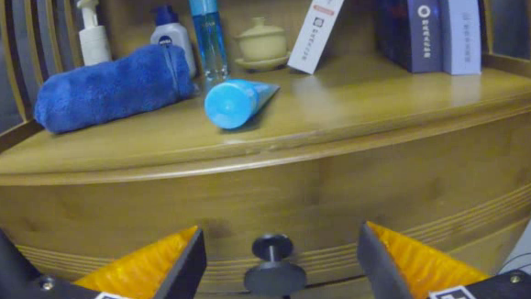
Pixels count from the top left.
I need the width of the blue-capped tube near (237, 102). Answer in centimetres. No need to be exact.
Around 4 centimetres
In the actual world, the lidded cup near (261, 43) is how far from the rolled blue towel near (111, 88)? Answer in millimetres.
Around 210 millimetres
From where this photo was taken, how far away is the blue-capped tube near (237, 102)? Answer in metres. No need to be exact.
Around 0.18 metres
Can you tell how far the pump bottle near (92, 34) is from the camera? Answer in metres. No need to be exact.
Around 0.37 metres
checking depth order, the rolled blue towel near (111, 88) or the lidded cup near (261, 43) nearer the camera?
The rolled blue towel
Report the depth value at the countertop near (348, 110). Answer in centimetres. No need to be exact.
Around 21 centimetres
